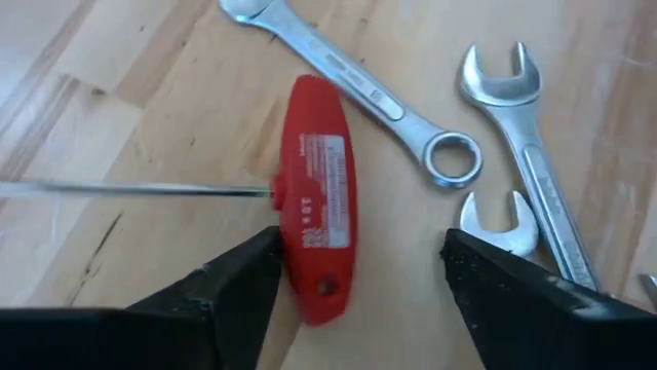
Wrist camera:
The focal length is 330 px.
Question: Along the gripper's forward direction, how far do the fingertips have left to the wrenches at pixel (x=358, y=87)? (Unit: centimetres)
Answer: approximately 3.0 centimetres

Question: Please report the up or down distance, in the wrist camera image, between the gripper's pointing line and the wrenches at pixel (x=358, y=87). (Unit: centimetres)
Answer: 4.7 centimetres up

